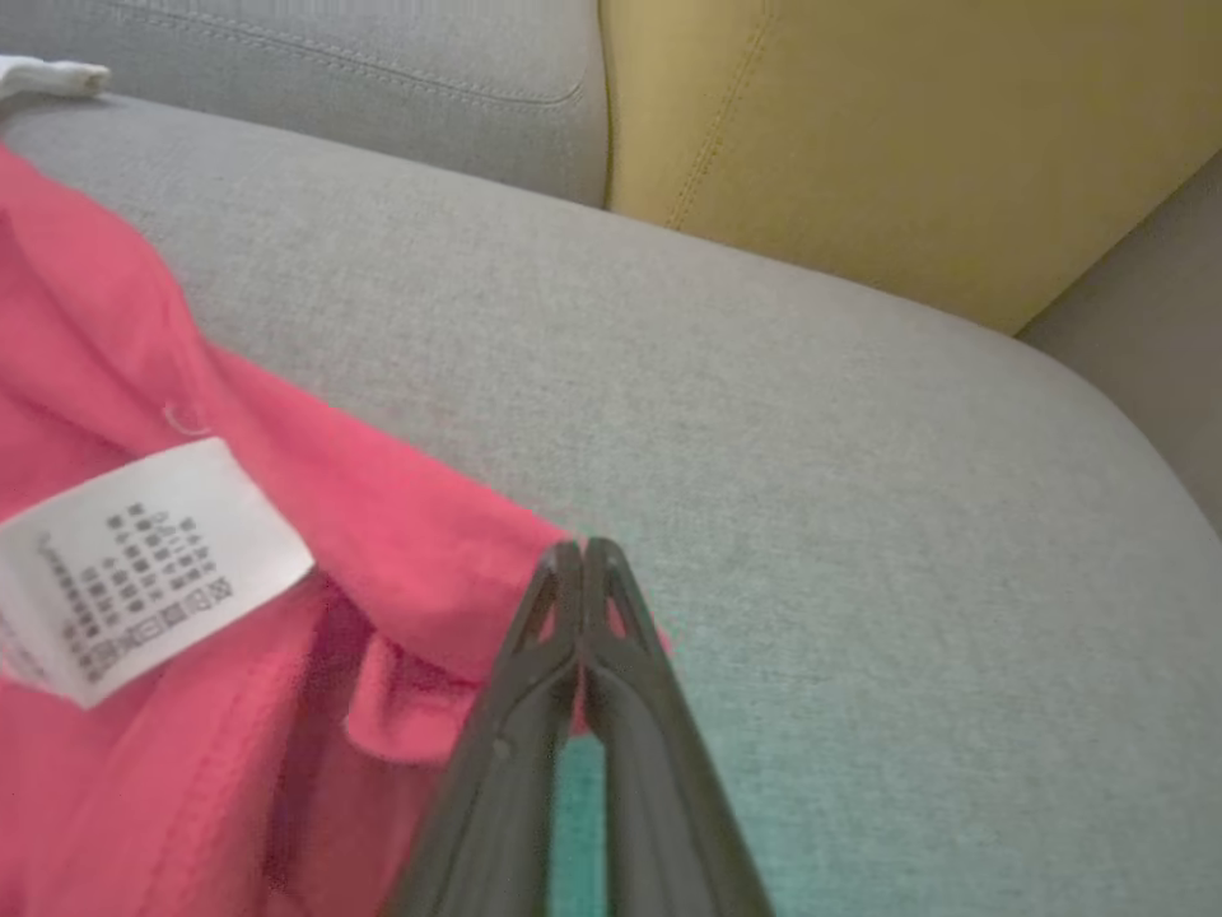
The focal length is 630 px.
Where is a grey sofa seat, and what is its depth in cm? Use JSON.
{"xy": [1022, 724], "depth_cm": 17.1}
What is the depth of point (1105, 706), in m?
0.186
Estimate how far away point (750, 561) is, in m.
0.172
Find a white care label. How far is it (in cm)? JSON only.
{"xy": [83, 590], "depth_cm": 8.2}
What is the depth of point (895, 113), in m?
0.315
